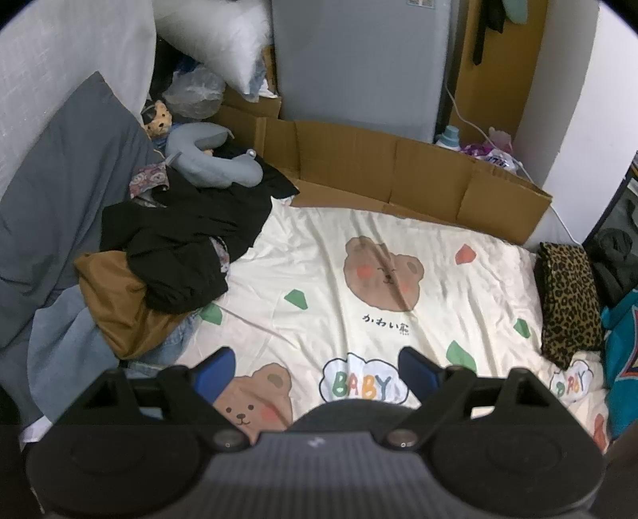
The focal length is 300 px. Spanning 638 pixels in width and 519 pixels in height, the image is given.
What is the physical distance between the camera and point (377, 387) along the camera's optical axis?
0.520m

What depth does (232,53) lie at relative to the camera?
1.839 feet

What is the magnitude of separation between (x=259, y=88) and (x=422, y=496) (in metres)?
0.869

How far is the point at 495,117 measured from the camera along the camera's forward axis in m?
0.748

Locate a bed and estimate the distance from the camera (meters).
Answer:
(358, 238), 0.733 meters

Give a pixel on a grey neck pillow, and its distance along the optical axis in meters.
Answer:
(210, 159), 0.667 meters

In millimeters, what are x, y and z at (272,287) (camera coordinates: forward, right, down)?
(655, -102, 13)

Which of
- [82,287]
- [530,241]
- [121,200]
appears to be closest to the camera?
[82,287]

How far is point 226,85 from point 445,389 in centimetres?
86.3

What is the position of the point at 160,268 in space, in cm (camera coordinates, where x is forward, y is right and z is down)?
(49.8, -29.6, -2.5)

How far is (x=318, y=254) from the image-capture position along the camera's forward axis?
70.5 centimetres

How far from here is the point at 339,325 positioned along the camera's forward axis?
1.960ft

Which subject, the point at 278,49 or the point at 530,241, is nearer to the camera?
the point at 278,49

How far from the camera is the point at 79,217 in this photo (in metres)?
0.465

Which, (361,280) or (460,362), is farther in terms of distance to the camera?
(361,280)

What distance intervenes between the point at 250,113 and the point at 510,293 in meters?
0.861

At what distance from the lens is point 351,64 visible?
596 mm

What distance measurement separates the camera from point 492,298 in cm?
62.3

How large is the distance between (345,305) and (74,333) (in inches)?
21.82
